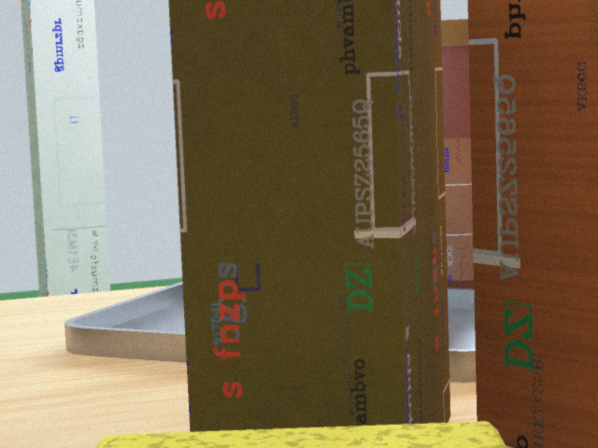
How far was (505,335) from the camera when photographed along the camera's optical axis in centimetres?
42.1

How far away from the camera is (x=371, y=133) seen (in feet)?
1.179

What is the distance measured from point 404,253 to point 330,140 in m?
0.038

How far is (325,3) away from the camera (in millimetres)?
358

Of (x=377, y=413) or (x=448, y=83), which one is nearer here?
(x=377, y=413)

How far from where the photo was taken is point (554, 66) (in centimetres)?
39.4

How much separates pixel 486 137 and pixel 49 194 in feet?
4.657

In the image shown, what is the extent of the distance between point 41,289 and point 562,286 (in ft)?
5.057

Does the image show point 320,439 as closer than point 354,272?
Yes

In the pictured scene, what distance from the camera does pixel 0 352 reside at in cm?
60.0

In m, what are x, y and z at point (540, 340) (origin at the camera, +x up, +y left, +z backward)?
(-0.036, -0.075, -0.410)

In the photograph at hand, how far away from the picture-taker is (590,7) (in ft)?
1.253

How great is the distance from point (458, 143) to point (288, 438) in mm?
341

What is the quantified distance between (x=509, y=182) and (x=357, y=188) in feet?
0.234

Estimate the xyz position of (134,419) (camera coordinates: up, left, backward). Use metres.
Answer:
(-0.071, 0.060, -0.477)

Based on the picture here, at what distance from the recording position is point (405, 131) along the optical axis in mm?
372

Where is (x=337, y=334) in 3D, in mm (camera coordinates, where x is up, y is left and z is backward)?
(-31, -11, -369)

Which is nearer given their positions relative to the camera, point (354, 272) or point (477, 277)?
point (354, 272)

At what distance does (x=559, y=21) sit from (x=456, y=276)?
0.913ft

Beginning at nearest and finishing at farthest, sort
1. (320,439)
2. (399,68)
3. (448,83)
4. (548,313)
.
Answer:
1. (320,439)
2. (399,68)
3. (548,313)
4. (448,83)

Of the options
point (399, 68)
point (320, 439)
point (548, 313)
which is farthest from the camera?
point (548, 313)

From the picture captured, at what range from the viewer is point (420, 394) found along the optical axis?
395mm

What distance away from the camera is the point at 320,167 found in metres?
0.364
